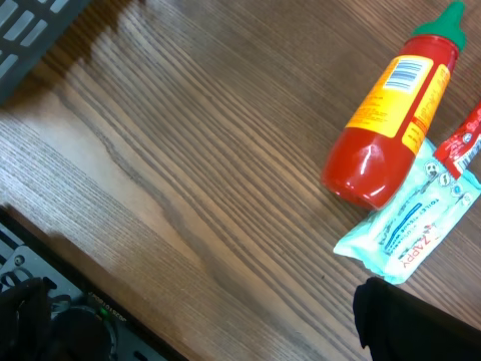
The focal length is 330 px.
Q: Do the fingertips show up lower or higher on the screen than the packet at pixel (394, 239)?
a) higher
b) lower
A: b)
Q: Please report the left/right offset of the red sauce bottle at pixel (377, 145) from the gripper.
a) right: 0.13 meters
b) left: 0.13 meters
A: a)
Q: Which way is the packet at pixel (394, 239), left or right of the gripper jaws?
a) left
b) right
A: b)
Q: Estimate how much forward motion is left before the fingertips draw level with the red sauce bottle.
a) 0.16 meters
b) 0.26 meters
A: a)
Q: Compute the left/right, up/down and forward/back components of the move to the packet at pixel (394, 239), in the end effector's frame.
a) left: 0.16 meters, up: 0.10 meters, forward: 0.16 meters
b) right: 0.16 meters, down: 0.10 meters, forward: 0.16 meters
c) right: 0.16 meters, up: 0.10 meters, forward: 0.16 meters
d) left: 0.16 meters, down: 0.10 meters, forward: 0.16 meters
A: b)
